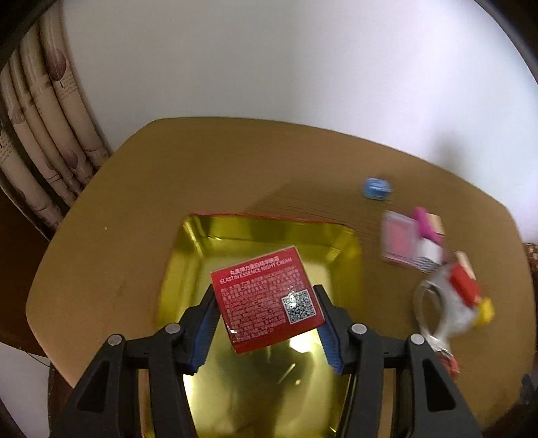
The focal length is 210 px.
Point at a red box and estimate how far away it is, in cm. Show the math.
Position in the image: (269, 298)
Opposite edges: (221, 315), (311, 285)
Size in pixels = sqrt((311 - 221)**2 + (315 - 285)**2) = 95 px
Physical size ~ 4.8 cm
Depth = focal length * physical size / size in pixels = 210 * 4.8 / 95 = 10.6 cm
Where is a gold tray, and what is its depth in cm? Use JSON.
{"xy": [188, 269], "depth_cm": 23.0}
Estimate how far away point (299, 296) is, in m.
0.099
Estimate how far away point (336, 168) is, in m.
0.344
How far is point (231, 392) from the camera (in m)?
0.166
